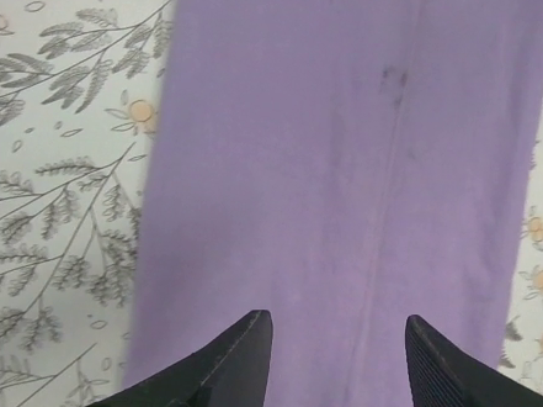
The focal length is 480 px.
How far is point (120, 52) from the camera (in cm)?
22.7
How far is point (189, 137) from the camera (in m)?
0.241
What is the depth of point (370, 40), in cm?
26.2
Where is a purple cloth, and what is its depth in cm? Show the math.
Location: (339, 173)
Endpoints: (144, 217), (509, 277)
Apparent size = √((509 − 144)² + (277 − 217)²) = 370 px
Actual size ≈ 21.8 cm
Depth = focal length × actual size / apparent size = 480 × 21.8 / 370 = 28.3 cm
